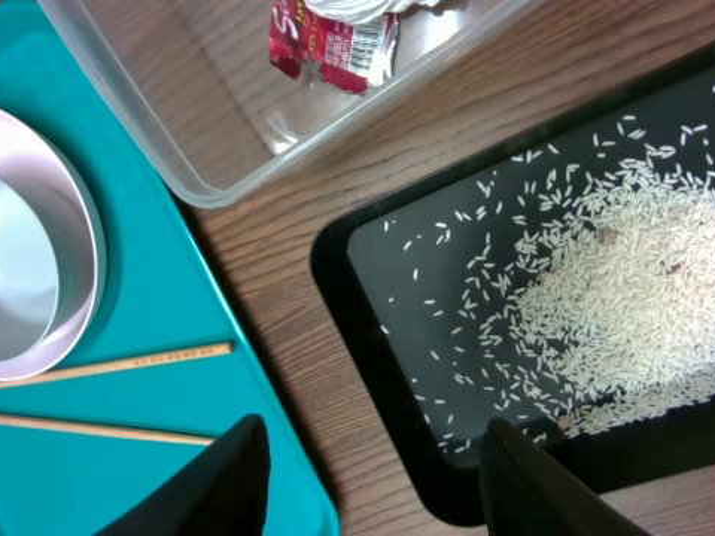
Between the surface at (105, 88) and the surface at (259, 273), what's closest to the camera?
The surface at (105, 88) is the nearer one.
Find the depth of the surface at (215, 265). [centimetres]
Around 31.5cm.
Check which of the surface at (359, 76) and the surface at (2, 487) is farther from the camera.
I think the surface at (2, 487).
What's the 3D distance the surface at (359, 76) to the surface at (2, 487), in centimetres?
It comes to 41.9cm.
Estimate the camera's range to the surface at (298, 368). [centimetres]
Estimated at 31.7cm.
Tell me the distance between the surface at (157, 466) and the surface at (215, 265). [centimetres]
Approximately 16.0cm.
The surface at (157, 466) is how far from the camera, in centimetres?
Somewhere near 35.4cm.
